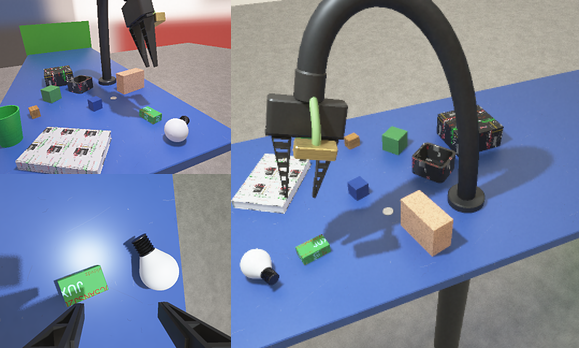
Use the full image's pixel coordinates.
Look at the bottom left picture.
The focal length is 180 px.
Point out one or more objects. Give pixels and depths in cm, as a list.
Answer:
- bulb (155,265): 25.4 cm
- box (83,285): 24.7 cm

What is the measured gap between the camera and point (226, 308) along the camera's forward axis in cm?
132.0

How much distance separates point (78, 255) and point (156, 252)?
0.373 ft

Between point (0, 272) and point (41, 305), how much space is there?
0.07 metres

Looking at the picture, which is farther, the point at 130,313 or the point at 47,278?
the point at 130,313

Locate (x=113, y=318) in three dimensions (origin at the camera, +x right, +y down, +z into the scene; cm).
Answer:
(-0.4, 8.9, 28.6)

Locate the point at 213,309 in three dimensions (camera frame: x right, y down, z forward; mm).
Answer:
(674, 330, 1283)

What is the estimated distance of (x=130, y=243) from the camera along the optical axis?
0.973 feet

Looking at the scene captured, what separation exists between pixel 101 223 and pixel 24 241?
0.369 feet

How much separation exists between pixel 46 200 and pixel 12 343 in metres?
0.20

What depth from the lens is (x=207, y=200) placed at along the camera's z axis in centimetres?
127.7

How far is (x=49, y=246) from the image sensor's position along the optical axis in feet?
0.84

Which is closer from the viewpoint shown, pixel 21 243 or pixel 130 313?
pixel 21 243

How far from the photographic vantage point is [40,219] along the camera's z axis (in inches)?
9.98

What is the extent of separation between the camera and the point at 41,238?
0.25 metres

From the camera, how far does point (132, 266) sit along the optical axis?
0.30 meters

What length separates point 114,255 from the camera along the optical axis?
288 millimetres
